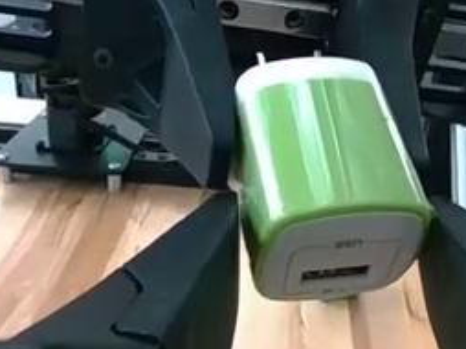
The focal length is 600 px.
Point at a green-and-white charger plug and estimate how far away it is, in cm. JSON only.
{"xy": [336, 212], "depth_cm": 9.0}
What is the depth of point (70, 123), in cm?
59.3
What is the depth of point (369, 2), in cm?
15.1
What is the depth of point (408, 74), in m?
0.134
